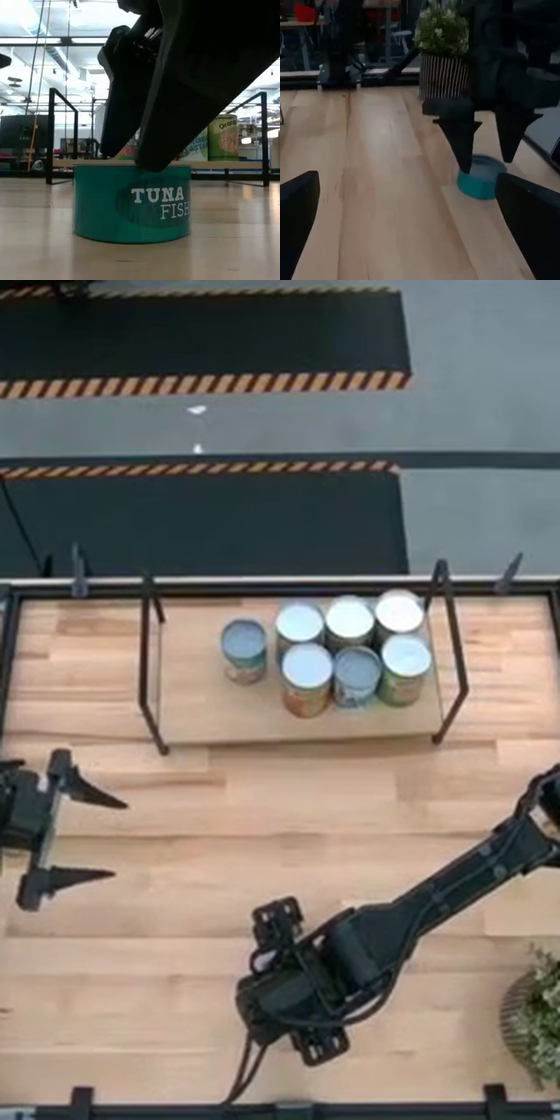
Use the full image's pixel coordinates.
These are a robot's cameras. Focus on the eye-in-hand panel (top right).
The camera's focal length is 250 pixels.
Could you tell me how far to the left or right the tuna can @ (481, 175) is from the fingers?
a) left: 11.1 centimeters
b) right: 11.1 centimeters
b

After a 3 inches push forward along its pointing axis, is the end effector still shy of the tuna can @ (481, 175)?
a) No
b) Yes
b

